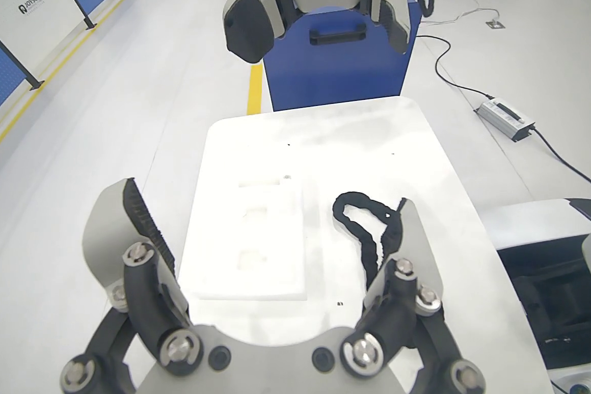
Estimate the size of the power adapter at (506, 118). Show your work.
True size ≈ 28.5 cm
Endpoints: (485, 102), (528, 135)
Size in pixels = √((528 - 485)² + (135 - 102)²) = 54 px
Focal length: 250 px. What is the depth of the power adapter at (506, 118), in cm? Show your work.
Distance from the camera = focal length · true size / size in pixels = 250 · 28.5 / 54 = 131.9 cm
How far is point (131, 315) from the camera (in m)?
0.069
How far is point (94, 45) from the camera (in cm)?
296.9
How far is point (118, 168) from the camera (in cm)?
159.1
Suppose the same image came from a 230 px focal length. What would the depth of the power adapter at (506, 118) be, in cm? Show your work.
Distance from the camera = focal length · true size / size in pixels = 230 · 28.5 / 54 = 121.4 cm
